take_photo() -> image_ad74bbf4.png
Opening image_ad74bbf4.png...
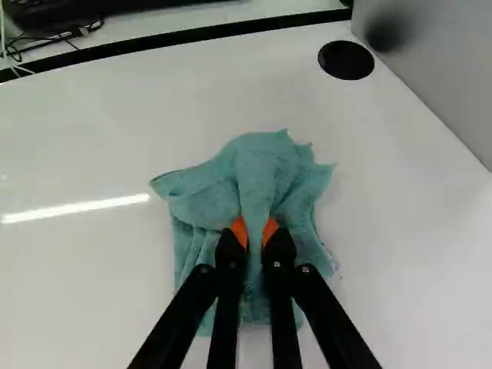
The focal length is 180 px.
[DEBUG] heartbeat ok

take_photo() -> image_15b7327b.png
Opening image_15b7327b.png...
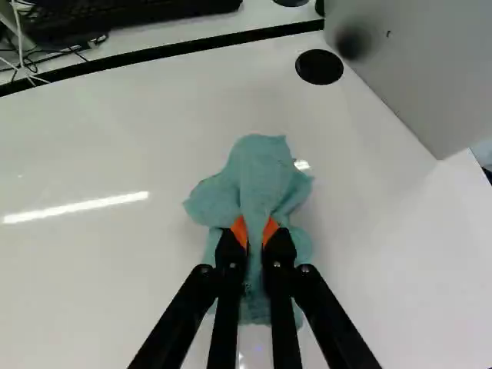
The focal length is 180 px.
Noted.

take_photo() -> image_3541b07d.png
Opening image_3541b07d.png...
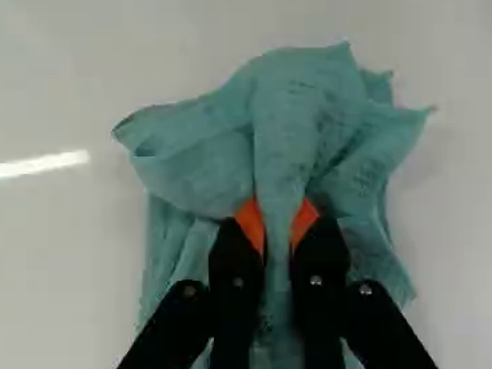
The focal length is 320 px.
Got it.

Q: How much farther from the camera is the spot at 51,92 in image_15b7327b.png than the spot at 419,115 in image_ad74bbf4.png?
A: 76 mm
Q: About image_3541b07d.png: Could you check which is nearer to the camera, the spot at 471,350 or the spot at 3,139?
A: the spot at 471,350
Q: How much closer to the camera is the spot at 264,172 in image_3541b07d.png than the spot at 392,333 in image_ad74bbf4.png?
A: 26 mm
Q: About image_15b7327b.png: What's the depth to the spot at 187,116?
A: 311 mm
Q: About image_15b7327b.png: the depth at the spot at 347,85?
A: 330 mm
